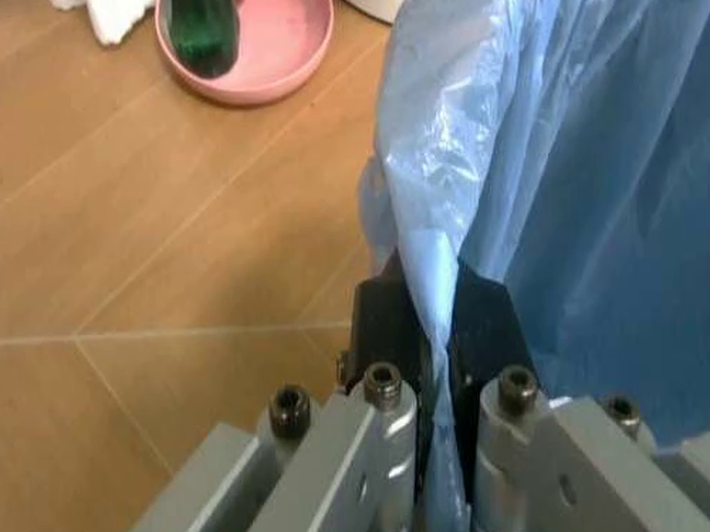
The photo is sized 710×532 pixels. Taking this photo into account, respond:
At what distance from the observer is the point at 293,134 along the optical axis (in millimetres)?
545

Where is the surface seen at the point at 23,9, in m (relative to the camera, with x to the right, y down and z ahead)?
(-0.400, -0.233, 0.584)

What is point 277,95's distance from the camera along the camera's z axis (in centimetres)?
54.9

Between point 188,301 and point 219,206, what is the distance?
0.285ft

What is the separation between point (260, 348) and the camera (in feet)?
1.451

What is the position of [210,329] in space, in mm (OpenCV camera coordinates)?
(-136, 46, 446)

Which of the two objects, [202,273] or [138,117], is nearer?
[202,273]

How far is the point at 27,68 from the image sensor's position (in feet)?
1.804

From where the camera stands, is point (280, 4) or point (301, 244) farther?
point (280, 4)

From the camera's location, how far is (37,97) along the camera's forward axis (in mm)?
536

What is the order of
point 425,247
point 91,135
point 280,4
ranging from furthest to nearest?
point 280,4 > point 91,135 > point 425,247

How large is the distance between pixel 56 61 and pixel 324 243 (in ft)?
1.177

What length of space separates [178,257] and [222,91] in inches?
6.14

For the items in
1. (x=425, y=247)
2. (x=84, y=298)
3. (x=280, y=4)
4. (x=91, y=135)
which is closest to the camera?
(x=425, y=247)

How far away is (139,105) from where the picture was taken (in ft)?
1.780

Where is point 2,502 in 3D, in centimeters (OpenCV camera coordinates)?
(-27.8, 14.1, 38.1)

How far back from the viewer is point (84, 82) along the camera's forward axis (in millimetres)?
548

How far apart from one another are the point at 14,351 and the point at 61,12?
0.336 meters

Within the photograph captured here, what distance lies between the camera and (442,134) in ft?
0.386

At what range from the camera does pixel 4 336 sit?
0.431 metres

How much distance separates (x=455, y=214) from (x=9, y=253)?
0.498 m

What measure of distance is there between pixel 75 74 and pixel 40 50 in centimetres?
5.2

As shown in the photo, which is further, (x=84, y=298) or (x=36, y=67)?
(x=36, y=67)
